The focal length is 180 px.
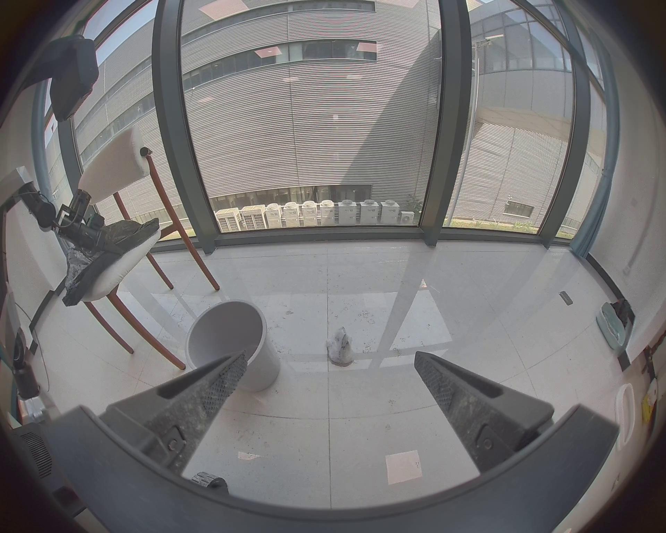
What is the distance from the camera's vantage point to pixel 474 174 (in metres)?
0.869

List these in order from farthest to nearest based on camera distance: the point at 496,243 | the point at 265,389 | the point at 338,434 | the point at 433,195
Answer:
the point at 496,243 → the point at 433,195 → the point at 265,389 → the point at 338,434

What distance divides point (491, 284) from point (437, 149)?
78.1cm

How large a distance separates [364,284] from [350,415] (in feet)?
1.783

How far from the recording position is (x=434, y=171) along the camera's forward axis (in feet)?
2.777

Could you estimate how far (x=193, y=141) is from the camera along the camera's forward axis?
73.0 cm

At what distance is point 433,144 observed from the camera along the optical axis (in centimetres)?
79.2

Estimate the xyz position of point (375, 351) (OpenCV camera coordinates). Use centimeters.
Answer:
(15.0, 29.4, 59.0)

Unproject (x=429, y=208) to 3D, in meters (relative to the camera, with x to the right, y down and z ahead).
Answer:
(0.576, -0.359, 0.973)

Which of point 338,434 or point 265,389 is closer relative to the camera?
point 338,434

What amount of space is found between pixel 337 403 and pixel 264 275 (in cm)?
67.8

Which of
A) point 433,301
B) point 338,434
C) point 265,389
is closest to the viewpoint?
point 338,434

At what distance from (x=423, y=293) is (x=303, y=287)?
560mm

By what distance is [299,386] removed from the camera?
50.8 cm

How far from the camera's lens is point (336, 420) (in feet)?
1.404

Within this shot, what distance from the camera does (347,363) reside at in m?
0.557

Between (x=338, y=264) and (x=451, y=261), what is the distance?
666 mm

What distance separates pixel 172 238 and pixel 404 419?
6.019 feet

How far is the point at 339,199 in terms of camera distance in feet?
3.353

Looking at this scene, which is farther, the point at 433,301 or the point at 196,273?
the point at 196,273

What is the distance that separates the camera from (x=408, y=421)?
15.96 inches

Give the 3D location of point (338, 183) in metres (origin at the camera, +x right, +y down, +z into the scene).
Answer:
(0.027, -0.477, 0.958)

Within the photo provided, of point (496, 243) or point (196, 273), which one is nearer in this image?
point (196, 273)
